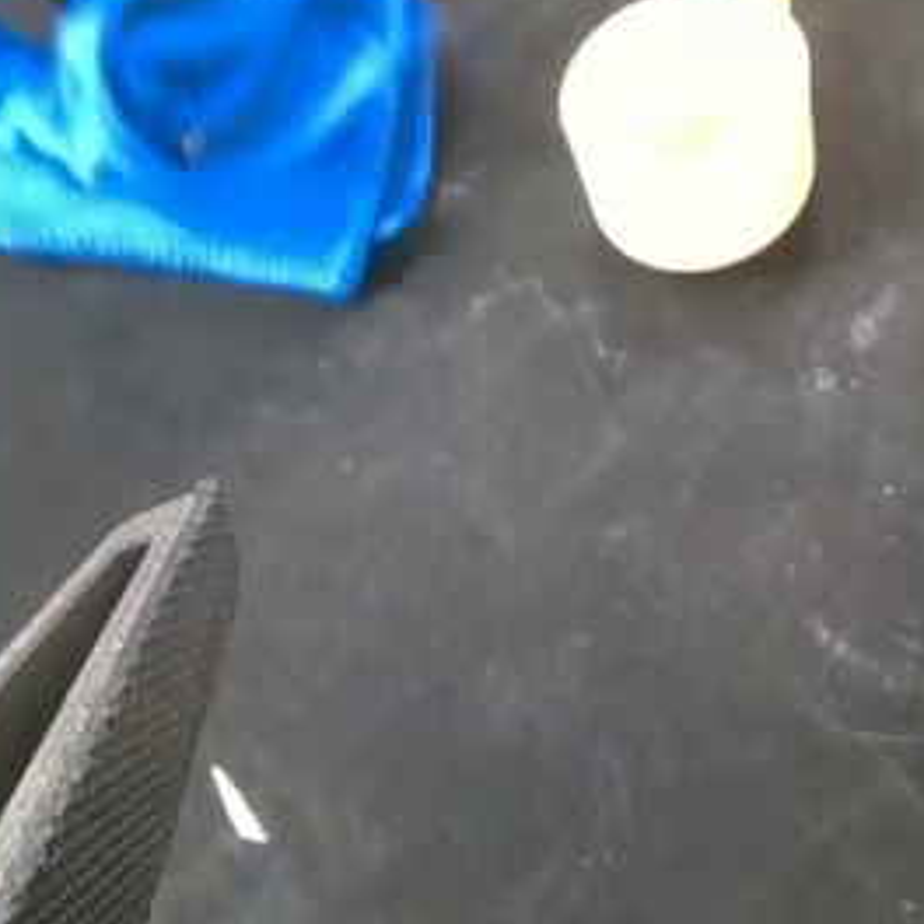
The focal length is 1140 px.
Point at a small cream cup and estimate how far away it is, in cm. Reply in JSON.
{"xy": [691, 71], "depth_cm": 24.9}
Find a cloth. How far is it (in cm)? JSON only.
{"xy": [194, 141], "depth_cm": 27.6}
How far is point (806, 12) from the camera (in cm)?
29.7
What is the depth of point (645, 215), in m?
0.26
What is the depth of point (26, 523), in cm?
30.3
